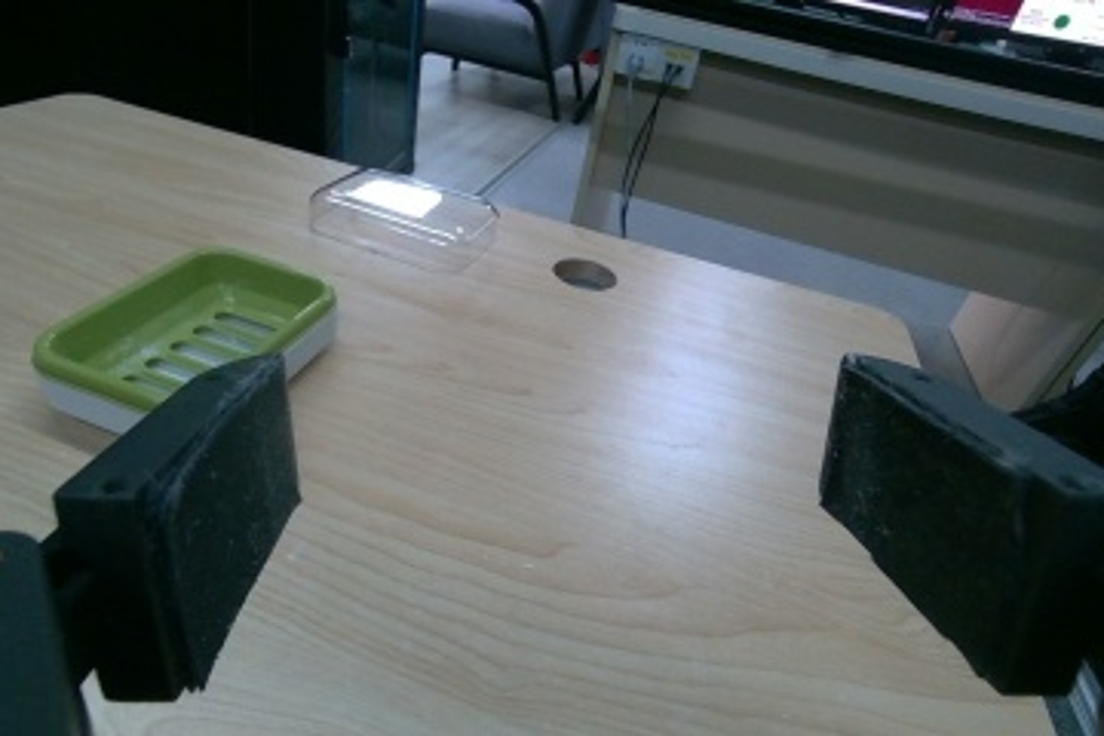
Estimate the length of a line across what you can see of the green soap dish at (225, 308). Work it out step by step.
Physical span ≈ 13.8 cm
Opposite edges: (43, 380), (328, 285)
Span in pixels = √((328 − 43)² + (380 − 285)²) = 300 px
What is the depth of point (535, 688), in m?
0.236
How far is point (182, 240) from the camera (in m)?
0.456
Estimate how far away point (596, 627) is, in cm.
26.1
